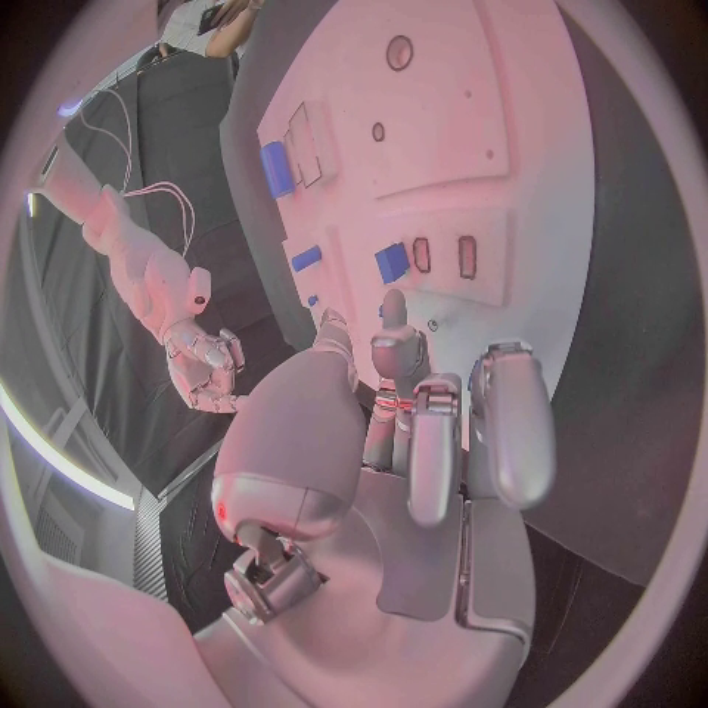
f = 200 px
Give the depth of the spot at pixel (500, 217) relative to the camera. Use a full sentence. Measured from the camera, the spot at pixel (500, 217) is 8.8 cm away.
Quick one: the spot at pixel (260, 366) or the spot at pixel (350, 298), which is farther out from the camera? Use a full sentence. Comparing the spot at pixel (350, 298) with the spot at pixel (260, 366), the object at greater depth is the spot at pixel (260, 366).
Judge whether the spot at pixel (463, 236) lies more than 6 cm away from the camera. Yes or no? Yes.
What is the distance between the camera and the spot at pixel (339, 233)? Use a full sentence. The camera sees the spot at pixel (339, 233) at a depth of 21.5 cm.
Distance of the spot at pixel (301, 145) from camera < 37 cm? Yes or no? Yes.
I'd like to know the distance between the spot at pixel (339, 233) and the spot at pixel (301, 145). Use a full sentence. distance from the spot at pixel (339, 233) to the spot at pixel (301, 145) is roughly 9.3 cm
